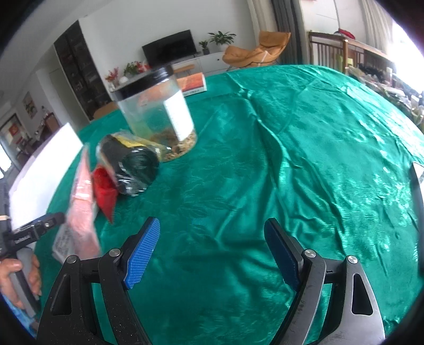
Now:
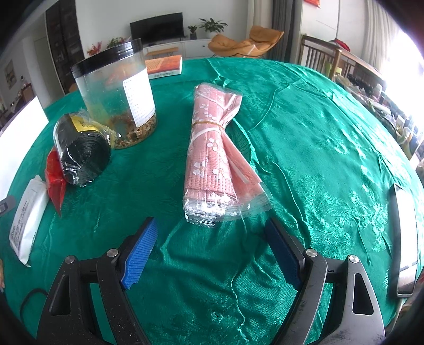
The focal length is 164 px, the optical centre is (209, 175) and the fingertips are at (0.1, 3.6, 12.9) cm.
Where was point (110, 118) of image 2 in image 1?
[153, 135]
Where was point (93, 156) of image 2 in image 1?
[143, 169]
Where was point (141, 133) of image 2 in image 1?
[184, 146]
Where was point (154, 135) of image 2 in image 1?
[196, 147]
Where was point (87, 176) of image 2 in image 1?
[139, 186]
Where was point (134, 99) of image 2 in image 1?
[174, 117]
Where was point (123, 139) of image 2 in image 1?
[168, 152]
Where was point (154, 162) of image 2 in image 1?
[201, 169]
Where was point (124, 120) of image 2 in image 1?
[166, 136]
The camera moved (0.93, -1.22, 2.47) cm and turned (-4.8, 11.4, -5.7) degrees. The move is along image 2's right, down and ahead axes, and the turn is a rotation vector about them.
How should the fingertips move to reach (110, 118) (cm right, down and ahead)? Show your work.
Match in image 1: (153, 135)
Lens distortion: too large to triangulate
Estimated depth ≈ 14.3 cm
Right of the camera ≈ -10.5 cm
Down from the camera ≈ -6.1 cm
From the fingertips = (right, down, depth) - fingertips = (-10.5, -6.1, 14.3) - (0.1, 3.6, 12.9) = (-10.6, -9.7, 1.4) cm
If I closed now, would that point be between the fingertips? no
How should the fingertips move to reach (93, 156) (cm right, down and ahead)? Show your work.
Match in image 1: (143, 169)
Lens distortion: too large to triangulate
Estimated depth ≈ 13.4 cm
Right of the camera ≈ -11.7 cm
Down from the camera ≈ -1.9 cm
From the fingertips = (right, down, depth) - fingertips = (-11.7, -1.9, 13.4) - (0.1, 3.6, 12.9) = (-11.8, -5.5, 0.5) cm
If I closed now, would that point be between the fingertips? no
